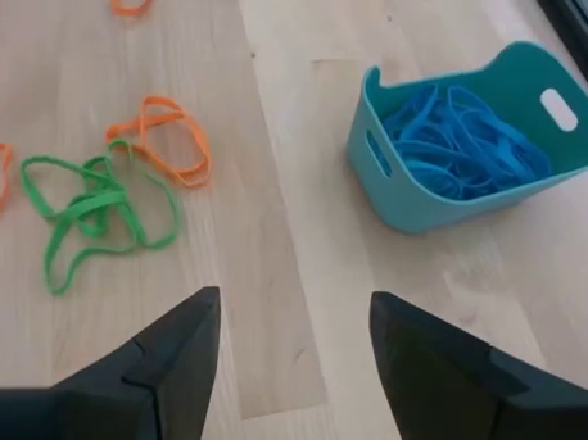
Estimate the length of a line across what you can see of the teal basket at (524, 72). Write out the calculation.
Real size: about 15.9 cm
Edges: (352, 165), (583, 91)
Apparent size = sqrt((583 - 352)^2 + (165 - 91)^2) = 243 px
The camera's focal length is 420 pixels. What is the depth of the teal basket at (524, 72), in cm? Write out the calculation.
Depth = focal length * real size / apparent size = 420 * 15.9 / 243 = 27.5 cm
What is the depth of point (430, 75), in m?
0.34
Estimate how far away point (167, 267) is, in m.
0.24
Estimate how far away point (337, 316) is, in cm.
24.5
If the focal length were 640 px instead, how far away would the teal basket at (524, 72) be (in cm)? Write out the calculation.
Depth = focal length * real size / apparent size = 640 * 15.9 / 243 = 41.9 cm
